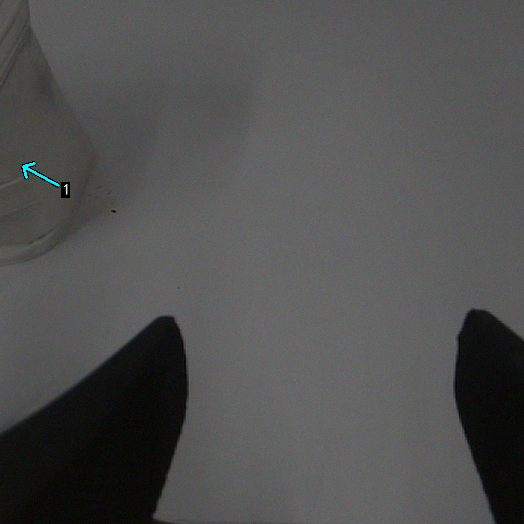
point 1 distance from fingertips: 29.5 cm
